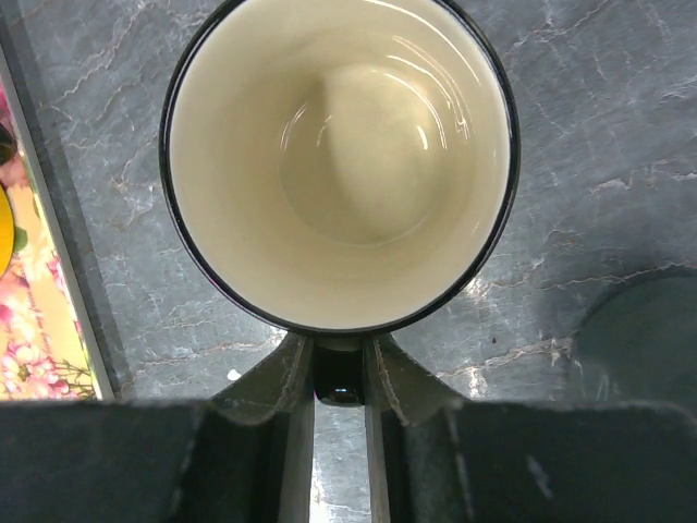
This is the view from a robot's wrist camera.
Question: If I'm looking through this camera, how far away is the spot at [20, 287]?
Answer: Roughly 21.9 centimetres.

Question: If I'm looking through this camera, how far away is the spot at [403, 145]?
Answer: Roughly 16.6 centimetres.

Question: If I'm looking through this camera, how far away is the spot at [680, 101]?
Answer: Roughly 16.3 centimetres.

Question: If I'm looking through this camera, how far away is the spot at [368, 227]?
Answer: Roughly 16.8 centimetres.

